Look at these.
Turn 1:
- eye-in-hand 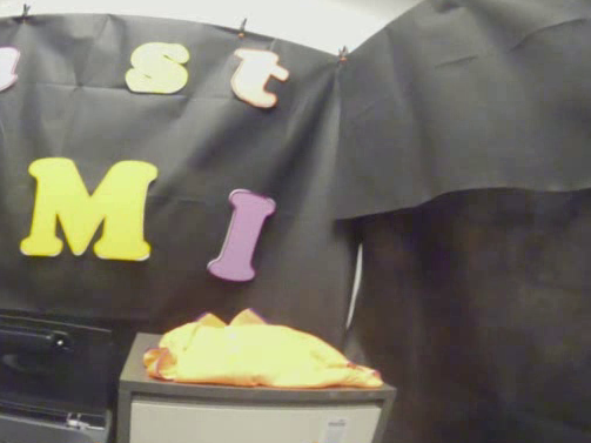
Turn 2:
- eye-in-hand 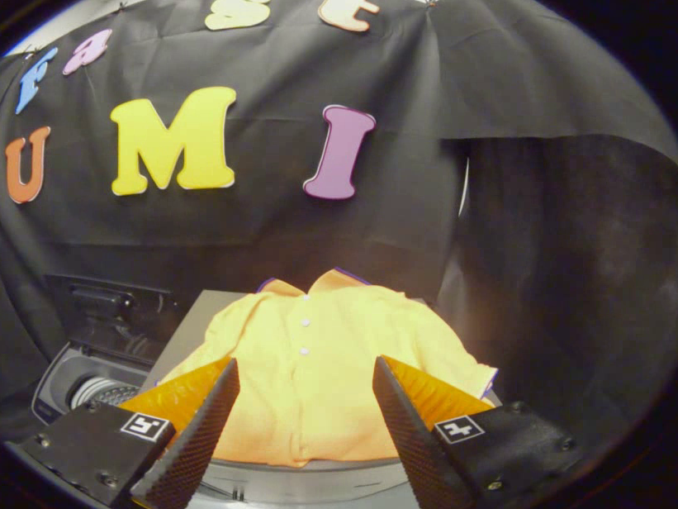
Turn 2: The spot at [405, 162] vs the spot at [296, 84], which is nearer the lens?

The spot at [296, 84]

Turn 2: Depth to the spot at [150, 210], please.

Approximately 57.8cm

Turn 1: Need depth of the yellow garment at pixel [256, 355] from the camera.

Approximately 44.0cm

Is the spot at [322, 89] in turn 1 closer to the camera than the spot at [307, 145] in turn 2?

No

